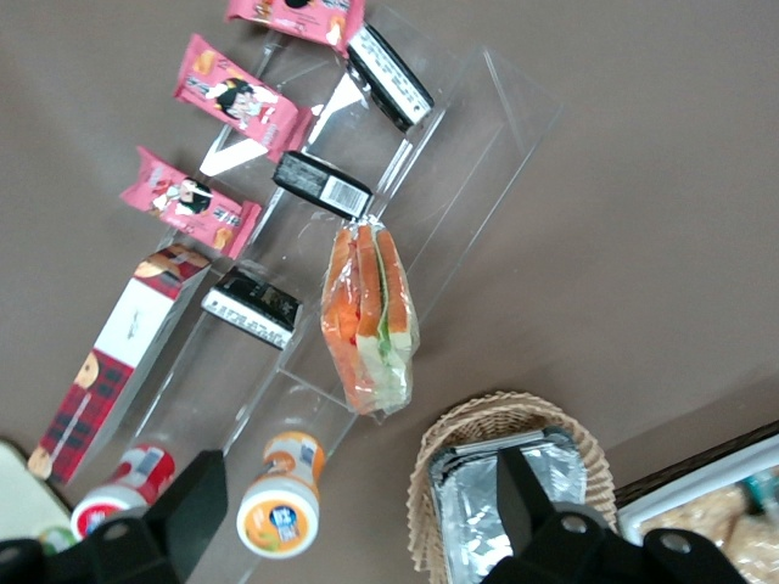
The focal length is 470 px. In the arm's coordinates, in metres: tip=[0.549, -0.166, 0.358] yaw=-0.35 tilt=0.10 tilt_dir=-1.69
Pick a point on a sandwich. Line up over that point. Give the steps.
Sandwich: pixel (369, 314)
Spot straight below the gripper: (373, 339)
Offset right in the picture ≈ -0.002 m
Offset up in the picture ≈ 0.012 m
Picture right, in the arm's axes = (cos(yaw), sin(yaw)) = (cos(-0.35), sin(-0.35)) = (0.939, -0.343)
Picture up, in the arm's axes = (-sin(yaw), cos(yaw)) = (0.343, 0.939)
Move = offset right × picture right + offset up × picture up = -0.002 × (0.939, -0.343) + 0.012 × (0.343, 0.939) = (0.002, 0.012) m
Target = tip + move = (0.549, -0.166) + (0.002, 0.012) = (0.551, -0.154) m
Distance to move = √(0.002² + 0.012²) = 0.012 m
Lined up to begin with (within 0.02 m)? 0.012 < 0.02, so yes
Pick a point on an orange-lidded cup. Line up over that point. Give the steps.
Orange-lidded cup: pixel (281, 512)
Spot straight below the gripper: (373, 339)
Offset right in the picture ≈ -0.067 m
Offset up in the picture ≈ -0.131 m
Picture right, in the arm's axes = (cos(yaw), sin(yaw)) = (cos(-0.35), sin(-0.35)) = (0.939, -0.343)
Picture up, in the arm's axes = (-sin(yaw), cos(yaw)) = (0.343, 0.939)
Move = offset right × picture right + offset up × picture up = -0.067 × (0.939, -0.343) + (-0.131) × (0.343, 0.939) = (-0.108, -0.100) m
Target = tip + move = (0.549, -0.166) + (-0.108, -0.100) = (0.441, -0.266) m
Distance to move = √((-0.108)² + (-0.100)²) = 0.147 m
Lined up to begin with (within 0.02 m)? 0.147 ≥ 0.02, so no
